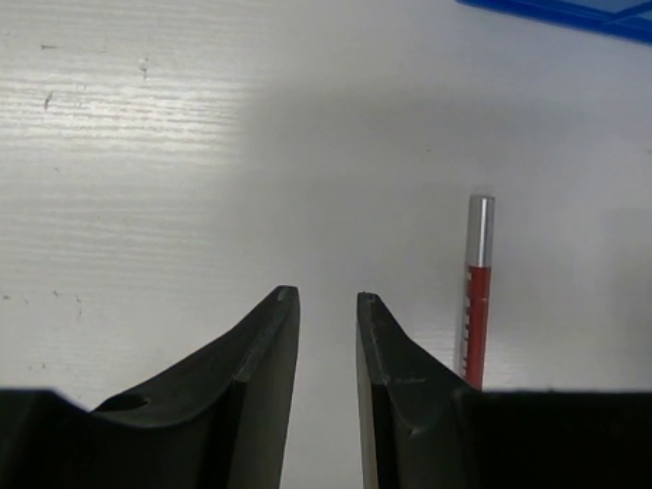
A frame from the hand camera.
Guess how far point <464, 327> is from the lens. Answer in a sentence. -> I'd estimate 32.5 cm.
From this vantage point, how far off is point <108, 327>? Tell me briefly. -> Roughly 30.6 cm.
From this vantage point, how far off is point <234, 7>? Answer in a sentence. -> Point <234, 7> sits about 28.1 cm away.
